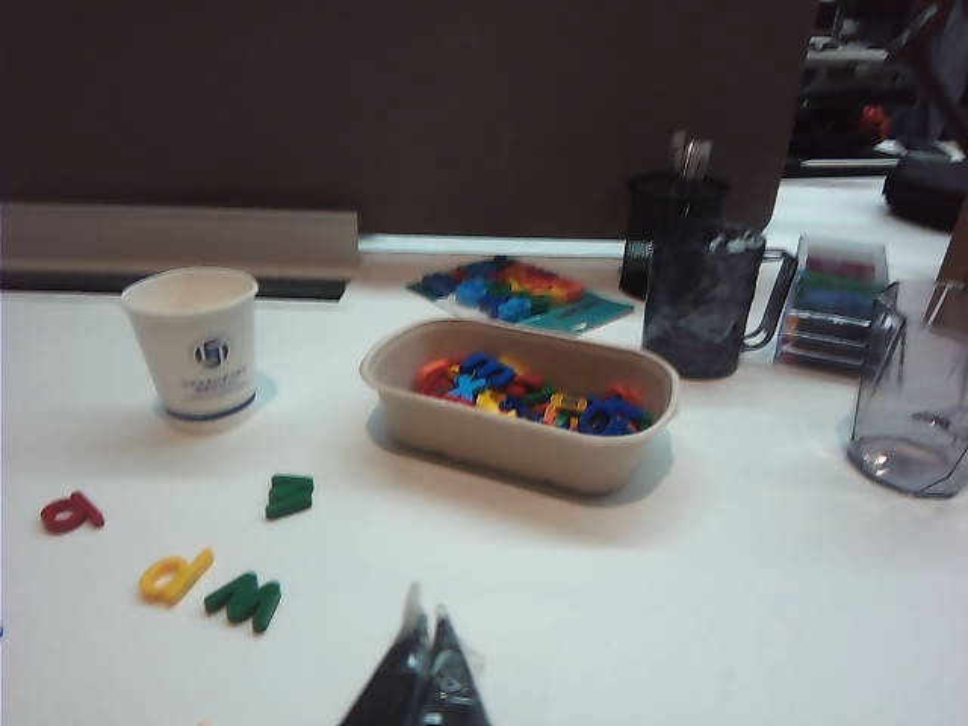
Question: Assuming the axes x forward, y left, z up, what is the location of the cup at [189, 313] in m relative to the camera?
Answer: [0.385, 0.169, 0.026]

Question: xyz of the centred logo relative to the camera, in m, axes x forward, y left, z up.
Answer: [0.404, 0.163, 0.007]

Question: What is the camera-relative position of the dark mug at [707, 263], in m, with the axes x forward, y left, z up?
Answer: [0.460, -0.143, 0.065]

